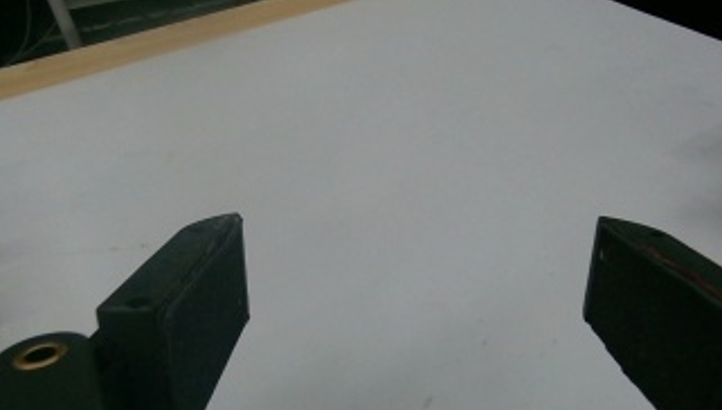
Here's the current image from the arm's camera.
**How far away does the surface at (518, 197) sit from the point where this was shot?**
10.4 inches

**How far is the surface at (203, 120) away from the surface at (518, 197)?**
7.8 inches

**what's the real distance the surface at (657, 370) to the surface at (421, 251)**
6.3 inches

